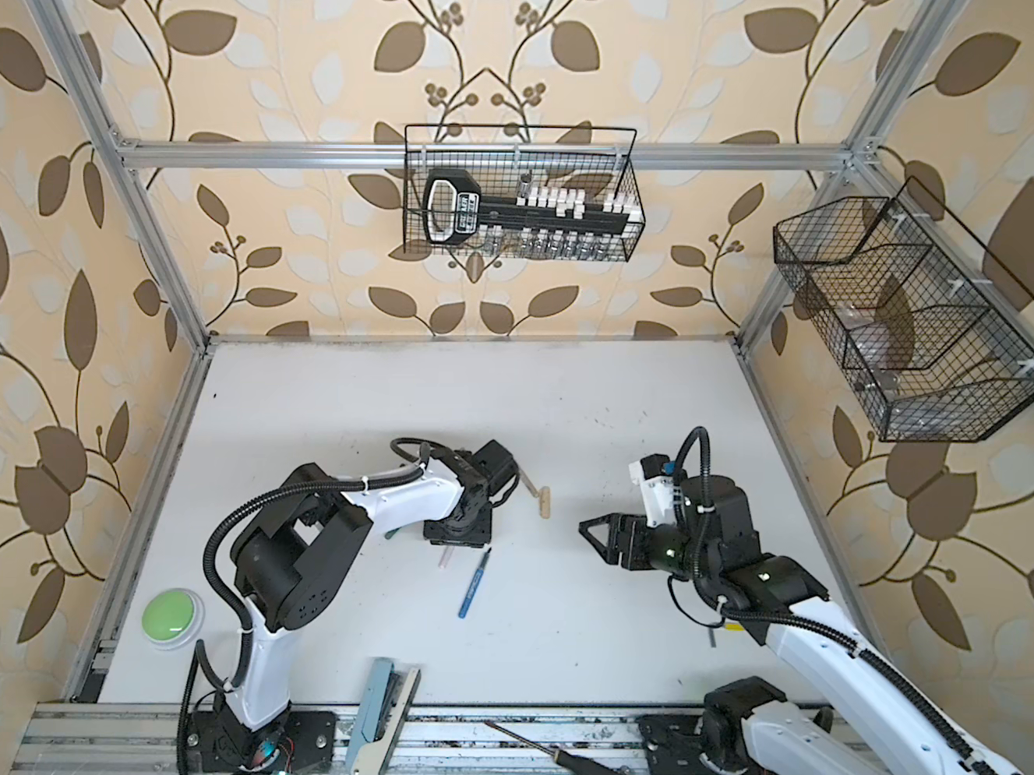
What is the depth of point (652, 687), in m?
0.801
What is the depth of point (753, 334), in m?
1.210
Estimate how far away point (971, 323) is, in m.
0.695
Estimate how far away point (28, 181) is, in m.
0.778
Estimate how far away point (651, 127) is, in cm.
90.9
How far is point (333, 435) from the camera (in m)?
1.077
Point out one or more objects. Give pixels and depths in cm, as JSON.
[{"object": "black socket tool set", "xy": [536, 222], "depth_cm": 85.8}]
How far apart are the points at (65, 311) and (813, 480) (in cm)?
128.7
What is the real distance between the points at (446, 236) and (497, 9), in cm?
30.7
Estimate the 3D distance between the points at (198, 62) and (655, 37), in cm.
66.4
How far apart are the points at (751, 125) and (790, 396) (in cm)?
53.8
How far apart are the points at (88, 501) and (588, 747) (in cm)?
81.3
